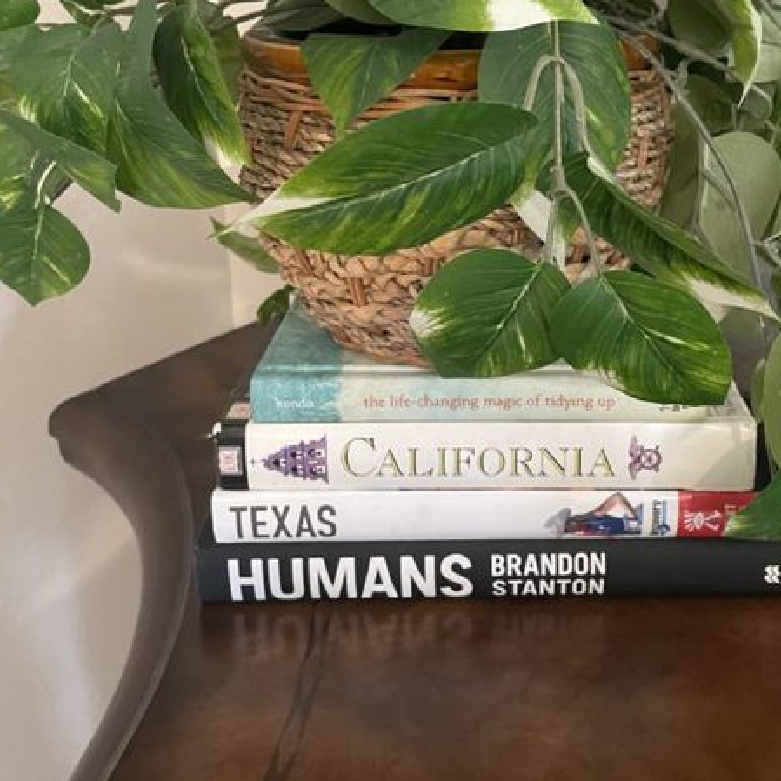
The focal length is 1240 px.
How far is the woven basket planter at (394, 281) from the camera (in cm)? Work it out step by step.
Endpoints: (242, 176), (665, 176)
Physical size ≈ 19.5 cm
Size in pixels = 665 - 242 = 423 px
Distance from the camera = focal length × physical size / size in pixels = 1240 × 19.5 / 423 = 57.2 cm
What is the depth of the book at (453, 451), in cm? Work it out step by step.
Endpoints: (216, 455), (754, 455)
Physical size ≈ 25.5 cm
Size in pixels = 754 - 216 = 538 px
Distance from the camera = focal length × physical size / size in pixels = 1240 × 25.5 / 538 = 58.8 cm
